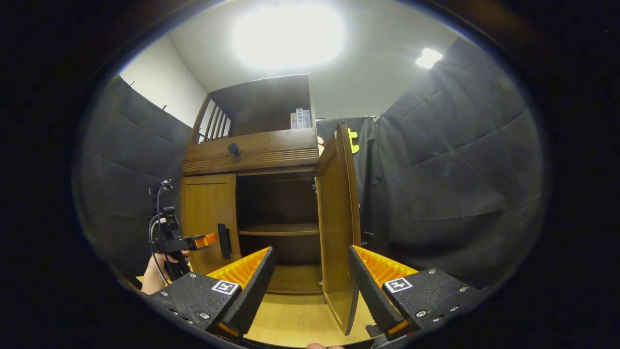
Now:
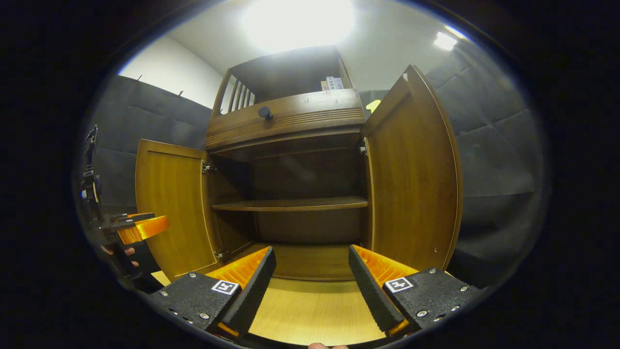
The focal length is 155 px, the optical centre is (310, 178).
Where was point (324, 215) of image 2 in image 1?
[288, 241]
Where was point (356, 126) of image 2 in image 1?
[310, 165]
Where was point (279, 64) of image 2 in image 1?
[254, 95]
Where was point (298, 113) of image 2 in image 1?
[262, 151]
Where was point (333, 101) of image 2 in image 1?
[293, 140]
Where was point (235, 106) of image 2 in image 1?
[210, 134]
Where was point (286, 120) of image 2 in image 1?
[252, 157]
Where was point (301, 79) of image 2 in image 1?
[273, 111]
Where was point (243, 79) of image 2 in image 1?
[221, 104]
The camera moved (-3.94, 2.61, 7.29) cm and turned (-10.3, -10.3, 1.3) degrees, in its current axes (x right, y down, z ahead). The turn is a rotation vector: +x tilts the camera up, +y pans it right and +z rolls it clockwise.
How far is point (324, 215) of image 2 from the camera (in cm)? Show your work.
In image 1: (288, 241)
Lens distortion: too large to triangulate
Depth ≈ 76.1 cm
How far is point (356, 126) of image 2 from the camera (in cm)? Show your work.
In image 1: (310, 165)
Lens distortion: too large to triangulate
Depth ≈ 40.5 cm
